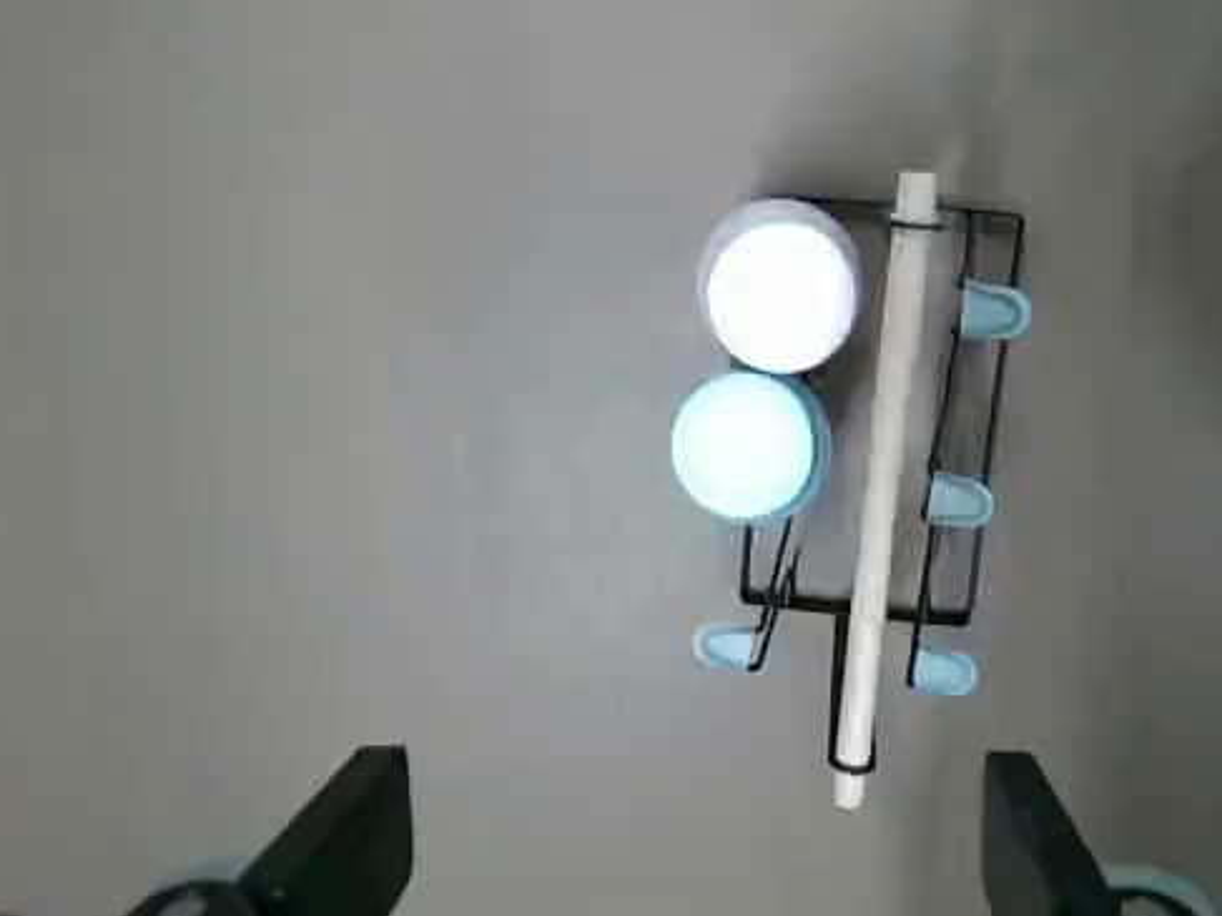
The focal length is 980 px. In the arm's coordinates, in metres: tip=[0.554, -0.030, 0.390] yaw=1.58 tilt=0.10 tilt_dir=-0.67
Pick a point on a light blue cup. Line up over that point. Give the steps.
Light blue cup: at (754, 435)
Spot straight below the gripper: (781, 457)
Gap right in the picture ≈ -0.011 m
Gap up in the picture ≈ 0.008 m
Picture right, in the arm's axes = (cos(yaw), sin(yaw)) = (cos(1.58), sin(1.58)) = (-0.009, 1.000)
Picture up, in the arm's axes = (-sin(yaw), cos(yaw)) = (-1.000, -0.009)
Move = gap right × picture right + gap up × picture up = -0.011 × (-0.009, 1.000) + 0.008 × (-1.000, -0.009) = (-0.008, -0.011) m
New position = tip + move = (0.554, -0.030) + (-0.008, -0.011) = (0.546, -0.041) m
Distance to move = √((-0.008)² + (-0.011)²) = 0.014 m
Lined up before moving (within 0.02 m)? 0.014 < 0.02, so yes
